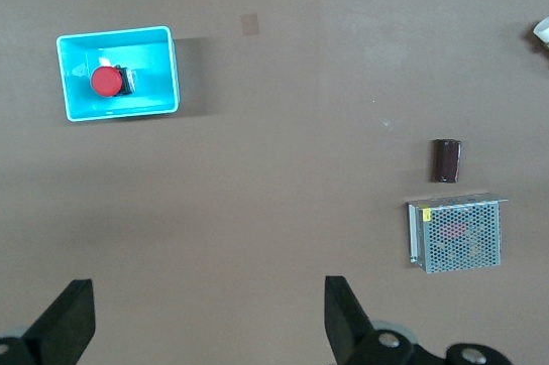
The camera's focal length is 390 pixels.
check: width of the red button < 0.023 meters? Yes or no?
=> No.
What's the distance to the red button from the camera position, in m? A rough figure will do.
=> Approx. 0.49 meters.
